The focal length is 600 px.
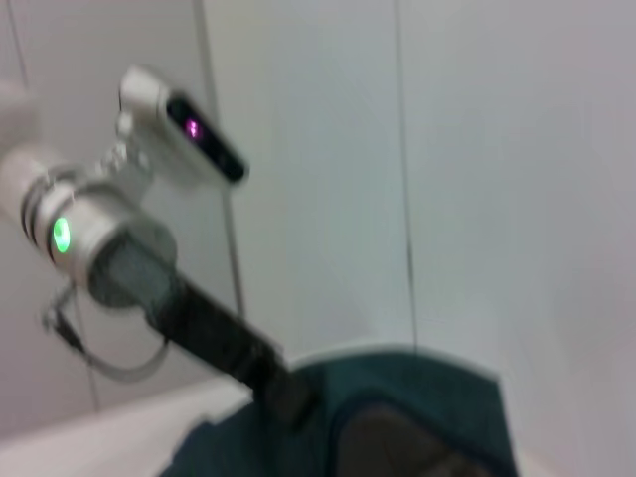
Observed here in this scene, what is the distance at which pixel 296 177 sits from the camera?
87.1 centimetres

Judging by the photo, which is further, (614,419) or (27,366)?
(27,366)

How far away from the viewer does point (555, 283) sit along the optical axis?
474mm

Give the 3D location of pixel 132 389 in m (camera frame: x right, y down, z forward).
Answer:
(-0.485, 0.377, 1.534)

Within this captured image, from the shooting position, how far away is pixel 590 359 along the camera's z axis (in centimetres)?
46.9

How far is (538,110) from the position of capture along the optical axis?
432mm

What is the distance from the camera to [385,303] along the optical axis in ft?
2.514

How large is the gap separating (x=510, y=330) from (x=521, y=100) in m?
0.215

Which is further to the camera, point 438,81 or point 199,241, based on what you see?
point 199,241

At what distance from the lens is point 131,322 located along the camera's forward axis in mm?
1495

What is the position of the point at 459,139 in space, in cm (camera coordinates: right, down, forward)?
(11.6, -8.7, 51.8)

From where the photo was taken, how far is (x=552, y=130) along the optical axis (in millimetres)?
426

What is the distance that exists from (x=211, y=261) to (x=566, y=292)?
109.1cm

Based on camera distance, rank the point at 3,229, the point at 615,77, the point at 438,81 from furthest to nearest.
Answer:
the point at 3,229 → the point at 438,81 → the point at 615,77

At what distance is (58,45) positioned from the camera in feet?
3.836

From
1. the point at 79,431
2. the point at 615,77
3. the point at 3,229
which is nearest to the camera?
the point at 615,77

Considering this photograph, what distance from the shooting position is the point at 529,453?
595mm

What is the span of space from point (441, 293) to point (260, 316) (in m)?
0.694

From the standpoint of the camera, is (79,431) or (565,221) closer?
(565,221)

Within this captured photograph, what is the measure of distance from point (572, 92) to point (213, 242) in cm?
113.0

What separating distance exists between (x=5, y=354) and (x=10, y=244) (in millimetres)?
270

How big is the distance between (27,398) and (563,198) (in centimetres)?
142.1

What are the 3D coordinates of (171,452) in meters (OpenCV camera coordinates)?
(-0.164, 0.228, 0.651)
